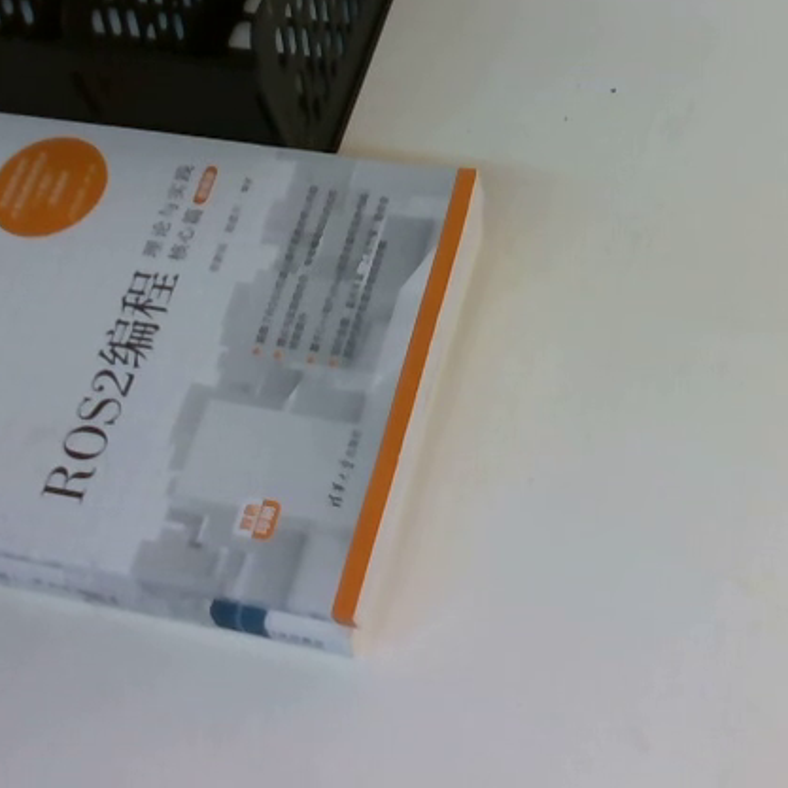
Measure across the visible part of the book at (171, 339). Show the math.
Actual size ≈ 19.7 cm
Opposite edges: (139, 611), (196, 138)
Size in pixels = sqrt((196 - 139)^2 + (611 - 138)^2) = 476 px
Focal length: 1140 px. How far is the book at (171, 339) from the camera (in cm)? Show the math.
Distance from the camera = focal length * actual size / size in pixels = 1140 * 19.7 / 476 = 47.2 cm
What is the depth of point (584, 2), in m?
0.569
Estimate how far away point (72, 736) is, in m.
0.412
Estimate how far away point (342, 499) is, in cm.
40.3
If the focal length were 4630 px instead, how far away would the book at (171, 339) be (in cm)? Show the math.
Distance from the camera = focal length * actual size / size in pixels = 4630 * 19.7 / 476 = 191.6 cm
